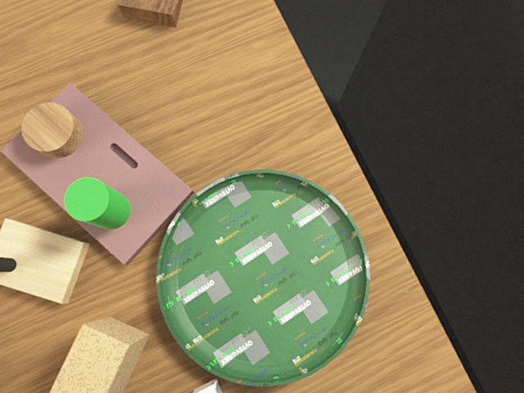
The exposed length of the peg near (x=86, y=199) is 5.3 centimeters.
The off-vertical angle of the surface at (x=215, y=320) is 90 degrees.
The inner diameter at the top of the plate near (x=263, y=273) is 15.2 centimeters.
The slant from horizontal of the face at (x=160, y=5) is 22 degrees.
